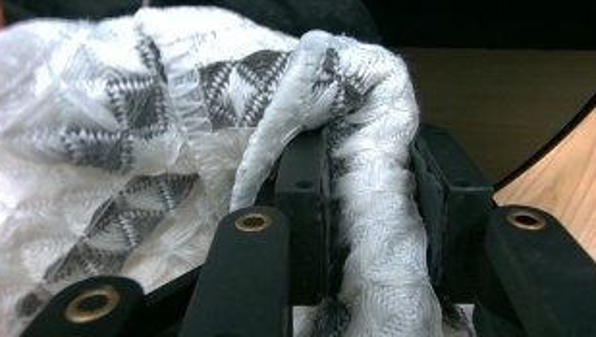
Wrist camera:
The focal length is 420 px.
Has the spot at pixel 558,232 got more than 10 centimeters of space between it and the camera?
No.
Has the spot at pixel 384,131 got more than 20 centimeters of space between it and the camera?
No.
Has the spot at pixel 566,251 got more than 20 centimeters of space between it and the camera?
No.
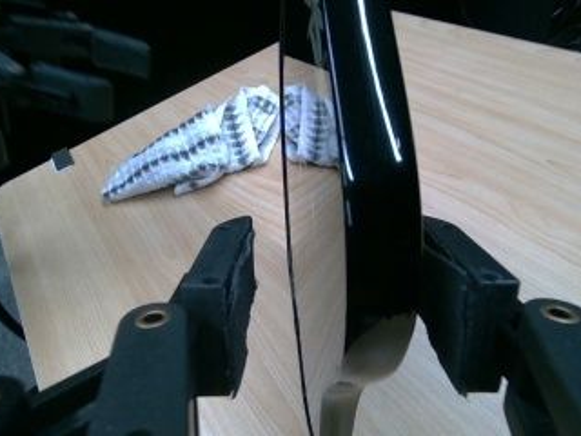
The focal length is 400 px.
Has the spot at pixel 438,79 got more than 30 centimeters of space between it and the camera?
Yes.
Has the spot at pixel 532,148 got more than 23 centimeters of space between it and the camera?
Yes.
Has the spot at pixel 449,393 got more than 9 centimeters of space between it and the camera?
Yes.
